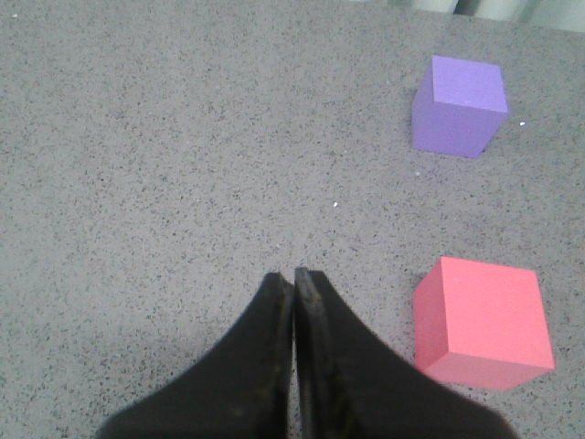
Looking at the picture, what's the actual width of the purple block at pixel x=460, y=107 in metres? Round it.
Looks like 0.09 m.

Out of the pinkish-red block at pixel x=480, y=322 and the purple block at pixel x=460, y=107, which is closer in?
Going with the pinkish-red block.

